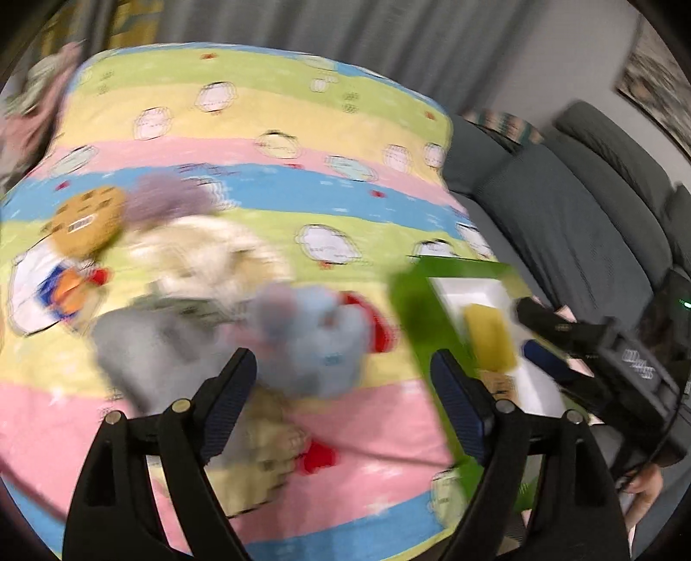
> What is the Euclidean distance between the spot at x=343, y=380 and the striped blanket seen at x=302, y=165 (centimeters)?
It comes to 39.5 cm.
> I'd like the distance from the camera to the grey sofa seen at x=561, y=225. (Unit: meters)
Somewhere near 0.571 m.
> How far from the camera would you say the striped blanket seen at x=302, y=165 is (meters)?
0.441 m or so.
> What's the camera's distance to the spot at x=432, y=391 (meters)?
It's 0.242 m away.
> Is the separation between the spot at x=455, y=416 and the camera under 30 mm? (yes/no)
no
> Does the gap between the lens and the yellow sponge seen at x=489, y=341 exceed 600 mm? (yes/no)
no
